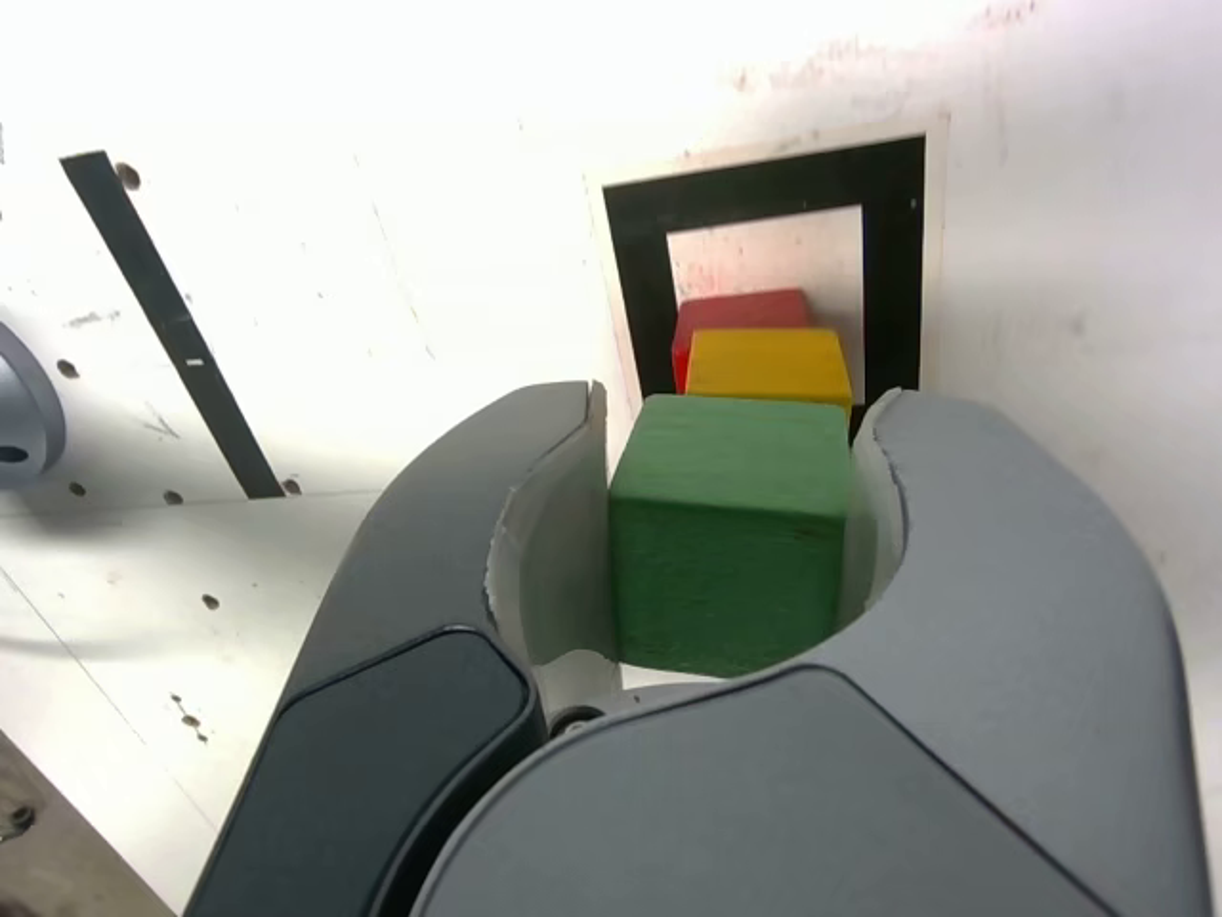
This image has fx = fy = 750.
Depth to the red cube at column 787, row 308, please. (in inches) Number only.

9.4

